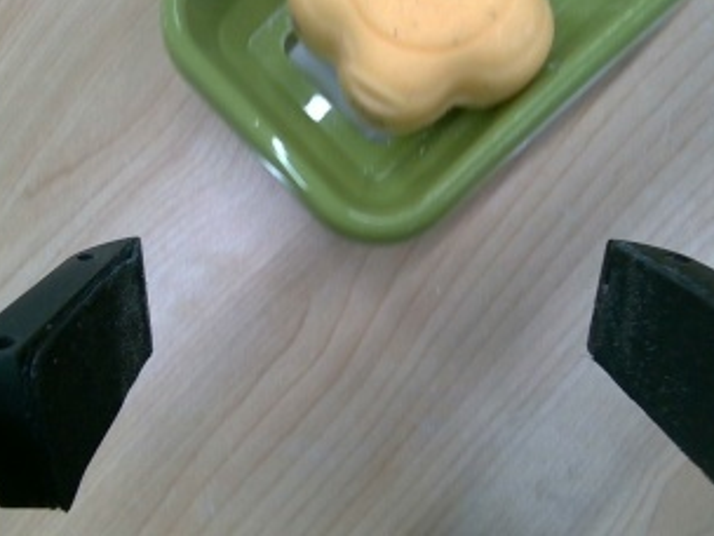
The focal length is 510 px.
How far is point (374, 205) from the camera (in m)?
0.124
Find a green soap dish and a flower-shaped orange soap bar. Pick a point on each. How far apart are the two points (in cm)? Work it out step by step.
Green soap dish: pixel (381, 186), depth ≈ 14.1 cm
Flower-shaped orange soap bar: pixel (433, 38), depth ≈ 11.1 cm
Offset in the image plane ≈ 3.0 cm
Depth offset = 14.1 - 11.1 = 3.0 cm
Distance = sqrt(offset in the image plane^2 + depth offset^2) = sqrt(3.0^2 + 3.0^2) = 4.2 cm
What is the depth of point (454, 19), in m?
0.111
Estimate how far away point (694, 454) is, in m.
0.075
